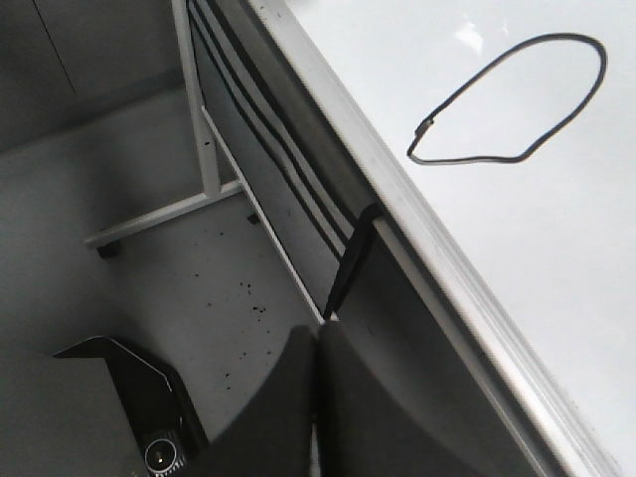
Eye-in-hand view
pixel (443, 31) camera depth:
10.0in
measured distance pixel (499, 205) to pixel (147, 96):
49.7in
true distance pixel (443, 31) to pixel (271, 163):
13.5in
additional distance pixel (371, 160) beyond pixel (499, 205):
1.6in
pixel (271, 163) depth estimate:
22.6in
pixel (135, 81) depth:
49.3in
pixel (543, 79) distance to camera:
8.9in
